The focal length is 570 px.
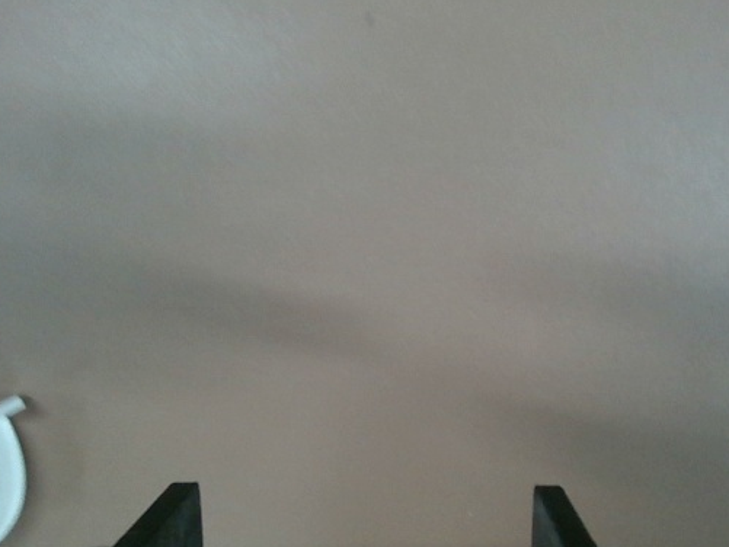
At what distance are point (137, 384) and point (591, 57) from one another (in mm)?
314

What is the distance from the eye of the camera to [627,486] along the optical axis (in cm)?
31.9

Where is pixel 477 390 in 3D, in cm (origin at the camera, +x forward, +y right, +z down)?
(32.0, 6.6, 6.8)

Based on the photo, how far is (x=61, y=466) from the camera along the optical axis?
1.202 ft

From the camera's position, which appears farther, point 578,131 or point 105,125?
point 105,125

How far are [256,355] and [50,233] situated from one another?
137 millimetres

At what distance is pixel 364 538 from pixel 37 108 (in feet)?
1.032

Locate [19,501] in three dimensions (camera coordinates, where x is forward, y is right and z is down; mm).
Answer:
(367, -221, 146)

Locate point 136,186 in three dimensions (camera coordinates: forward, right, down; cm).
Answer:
(32.4, -12.6, -4.8)

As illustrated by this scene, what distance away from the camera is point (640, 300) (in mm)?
298

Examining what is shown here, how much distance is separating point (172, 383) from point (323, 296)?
11.0cm

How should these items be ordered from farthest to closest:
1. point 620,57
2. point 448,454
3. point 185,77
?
point 448,454 > point 185,77 > point 620,57

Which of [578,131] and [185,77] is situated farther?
[185,77]

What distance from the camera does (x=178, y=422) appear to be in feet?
1.147

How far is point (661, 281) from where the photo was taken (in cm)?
29.5

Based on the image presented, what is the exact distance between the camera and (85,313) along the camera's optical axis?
343mm

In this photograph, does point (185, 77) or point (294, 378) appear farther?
point (294, 378)

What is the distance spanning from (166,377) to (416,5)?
25.1 cm

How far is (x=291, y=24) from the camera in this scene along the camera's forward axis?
0.972 ft

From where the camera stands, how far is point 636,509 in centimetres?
32.1

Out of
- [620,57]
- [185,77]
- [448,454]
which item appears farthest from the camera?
[448,454]

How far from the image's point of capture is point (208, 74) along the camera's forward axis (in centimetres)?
30.7

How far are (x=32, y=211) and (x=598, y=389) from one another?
339 millimetres
